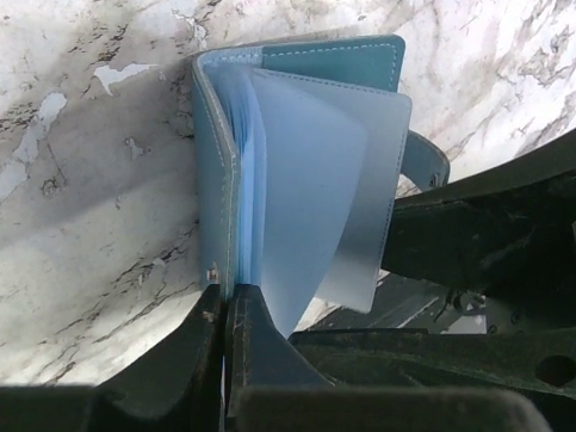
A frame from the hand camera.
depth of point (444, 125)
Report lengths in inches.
12.4

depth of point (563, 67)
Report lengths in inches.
16.0

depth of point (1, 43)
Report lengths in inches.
5.1

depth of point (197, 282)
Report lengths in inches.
8.7

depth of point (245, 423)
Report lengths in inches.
1.2

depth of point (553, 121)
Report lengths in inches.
17.6

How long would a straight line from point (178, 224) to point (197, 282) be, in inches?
1.3

